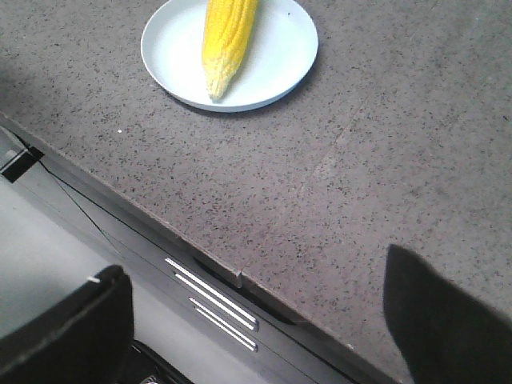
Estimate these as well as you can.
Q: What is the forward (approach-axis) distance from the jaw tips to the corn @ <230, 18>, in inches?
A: 12.7 in
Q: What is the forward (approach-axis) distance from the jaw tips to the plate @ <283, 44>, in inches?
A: 14.2 in
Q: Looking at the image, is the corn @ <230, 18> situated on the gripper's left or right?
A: left
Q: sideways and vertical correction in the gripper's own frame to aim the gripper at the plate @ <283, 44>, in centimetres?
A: right by 2.7 cm, then up by 6.1 cm
